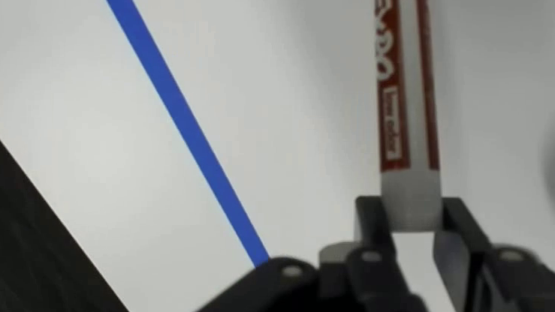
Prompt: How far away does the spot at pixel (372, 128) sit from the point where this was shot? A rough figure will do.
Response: 36 centimetres, roughly.

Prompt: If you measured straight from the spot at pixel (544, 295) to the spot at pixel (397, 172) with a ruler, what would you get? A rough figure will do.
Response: About 6 centimetres apart.

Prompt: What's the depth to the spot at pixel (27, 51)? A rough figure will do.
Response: It's about 47 centimetres away.

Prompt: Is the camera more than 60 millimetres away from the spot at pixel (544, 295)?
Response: yes

